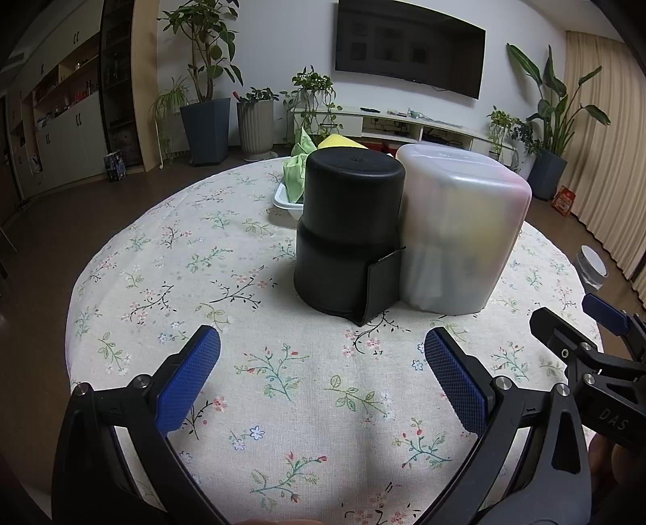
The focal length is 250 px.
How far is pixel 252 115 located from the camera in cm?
153.8

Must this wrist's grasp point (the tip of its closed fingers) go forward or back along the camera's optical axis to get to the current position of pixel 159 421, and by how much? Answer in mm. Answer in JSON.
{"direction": "back", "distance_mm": 82}

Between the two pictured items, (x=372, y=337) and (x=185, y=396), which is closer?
(x=185, y=396)

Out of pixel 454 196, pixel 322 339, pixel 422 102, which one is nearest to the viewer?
pixel 454 196

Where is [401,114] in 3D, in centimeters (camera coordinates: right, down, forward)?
(65.8, -118.3, 173.1)

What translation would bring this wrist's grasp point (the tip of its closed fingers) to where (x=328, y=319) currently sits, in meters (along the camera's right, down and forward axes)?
(0.006, 0.014, 0.066)

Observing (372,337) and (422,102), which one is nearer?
(372,337)

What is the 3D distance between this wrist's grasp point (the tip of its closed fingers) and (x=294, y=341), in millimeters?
59

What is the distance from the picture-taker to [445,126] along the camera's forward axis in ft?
5.47

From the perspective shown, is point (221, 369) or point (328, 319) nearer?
point (221, 369)

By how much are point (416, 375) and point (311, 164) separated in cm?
16.4

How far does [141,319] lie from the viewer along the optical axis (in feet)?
0.58

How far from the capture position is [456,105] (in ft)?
5.59

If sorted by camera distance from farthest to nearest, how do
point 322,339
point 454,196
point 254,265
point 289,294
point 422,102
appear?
point 422,102, point 254,265, point 289,294, point 322,339, point 454,196

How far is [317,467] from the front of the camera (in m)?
0.11

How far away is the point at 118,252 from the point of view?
242 mm

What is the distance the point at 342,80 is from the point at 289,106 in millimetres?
525

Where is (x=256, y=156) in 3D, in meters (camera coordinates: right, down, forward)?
(-0.501, -0.784, 1.772)

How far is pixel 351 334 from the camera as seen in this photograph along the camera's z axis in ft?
0.61

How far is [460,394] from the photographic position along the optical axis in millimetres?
68

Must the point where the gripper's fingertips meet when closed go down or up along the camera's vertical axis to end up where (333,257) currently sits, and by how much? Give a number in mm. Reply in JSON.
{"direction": "up", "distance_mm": 35}

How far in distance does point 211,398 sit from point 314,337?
0.293 feet

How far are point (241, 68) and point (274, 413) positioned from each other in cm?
223.5

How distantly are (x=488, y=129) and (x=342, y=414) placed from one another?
2.67 metres

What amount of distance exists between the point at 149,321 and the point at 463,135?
7.464ft

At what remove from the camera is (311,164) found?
0.15m

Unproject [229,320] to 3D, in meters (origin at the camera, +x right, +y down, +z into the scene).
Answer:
(-0.074, 0.051, 0.189)
